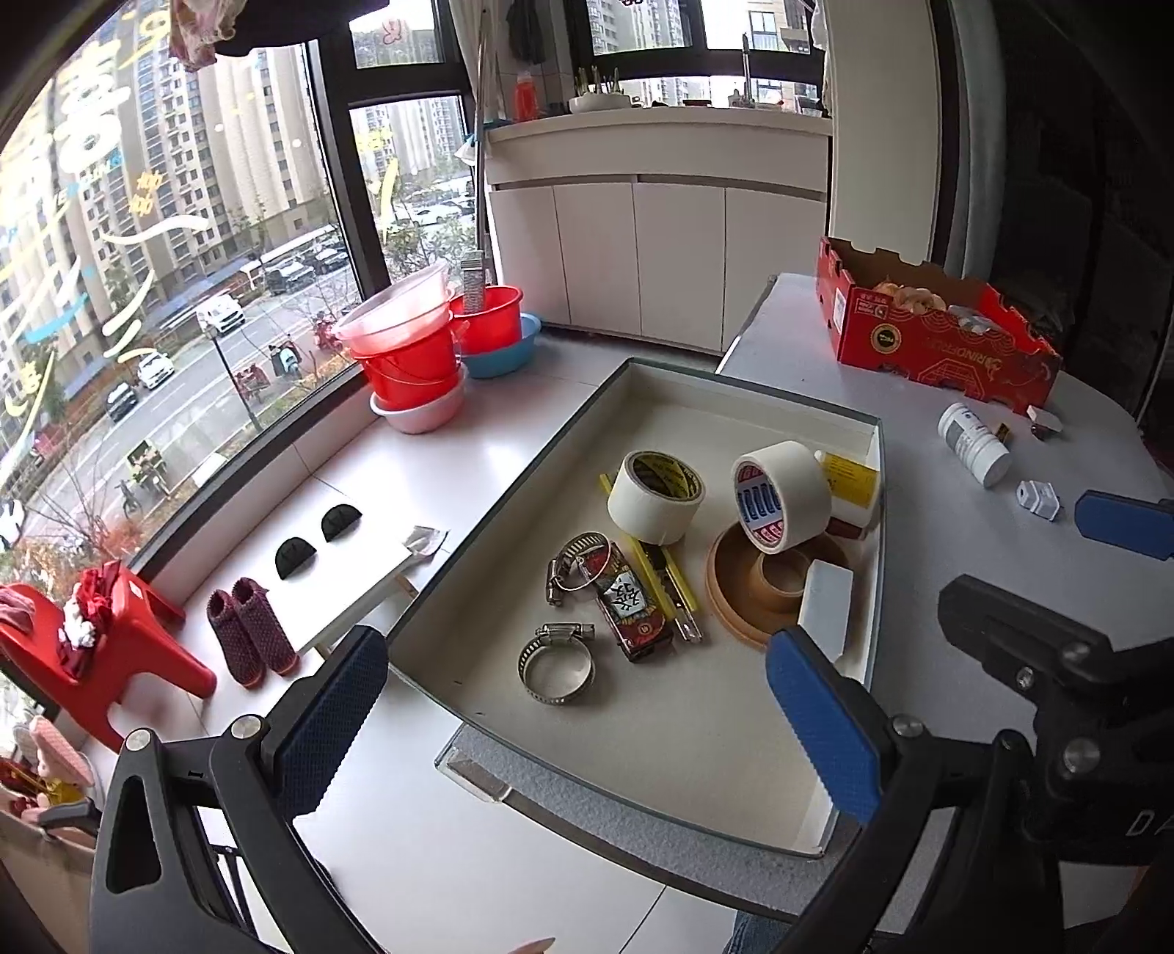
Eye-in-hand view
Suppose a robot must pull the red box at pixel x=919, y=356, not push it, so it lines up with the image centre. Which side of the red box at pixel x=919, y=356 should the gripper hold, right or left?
left
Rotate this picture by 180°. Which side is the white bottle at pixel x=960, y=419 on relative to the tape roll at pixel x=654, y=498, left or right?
left
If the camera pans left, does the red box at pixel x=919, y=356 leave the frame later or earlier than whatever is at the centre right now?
earlier
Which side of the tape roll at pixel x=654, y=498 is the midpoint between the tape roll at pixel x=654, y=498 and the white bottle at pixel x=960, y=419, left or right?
right
